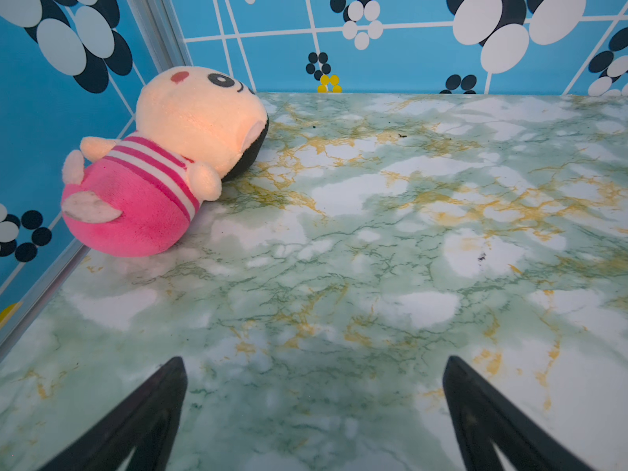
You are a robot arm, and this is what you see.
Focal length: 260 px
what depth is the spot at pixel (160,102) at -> Its depth is about 21.1 centimetres.
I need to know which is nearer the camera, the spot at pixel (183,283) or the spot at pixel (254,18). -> The spot at pixel (183,283) is the nearer one.
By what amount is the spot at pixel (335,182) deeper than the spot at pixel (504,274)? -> The spot at pixel (335,182) is farther by 7.2 centimetres.
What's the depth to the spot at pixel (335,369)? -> It's roughly 16.9 centimetres from the lens.
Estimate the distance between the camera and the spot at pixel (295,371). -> 17.0 centimetres, roughly.
